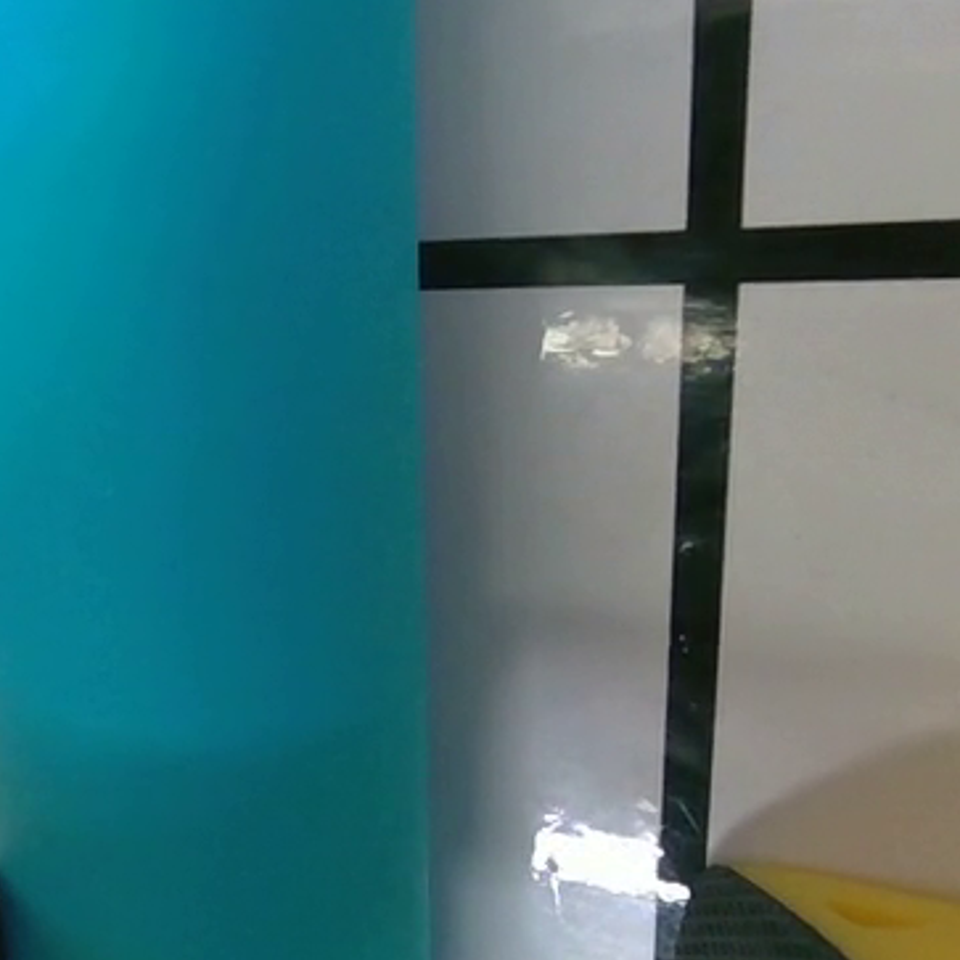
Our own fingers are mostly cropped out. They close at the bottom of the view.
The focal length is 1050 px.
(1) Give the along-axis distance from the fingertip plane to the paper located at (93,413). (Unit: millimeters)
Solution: 8
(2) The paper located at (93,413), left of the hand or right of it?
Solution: left
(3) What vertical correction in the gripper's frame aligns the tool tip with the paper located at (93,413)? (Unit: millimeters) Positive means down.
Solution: -44
